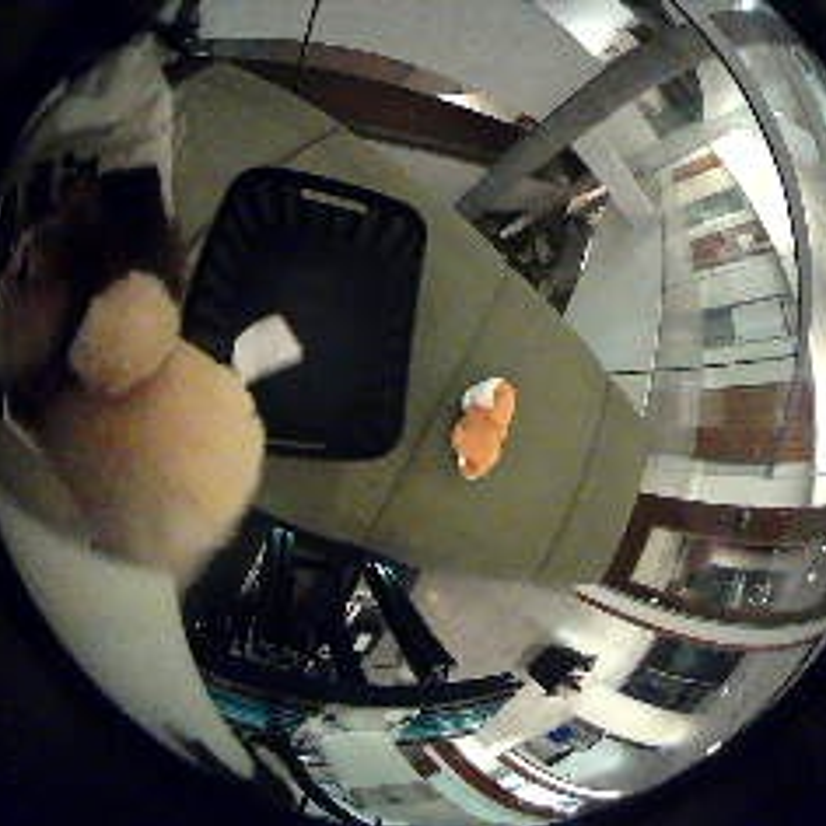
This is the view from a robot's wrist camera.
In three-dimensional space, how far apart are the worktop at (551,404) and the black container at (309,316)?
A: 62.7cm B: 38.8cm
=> A
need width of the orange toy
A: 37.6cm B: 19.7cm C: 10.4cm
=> C
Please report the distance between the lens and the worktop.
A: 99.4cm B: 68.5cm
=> B
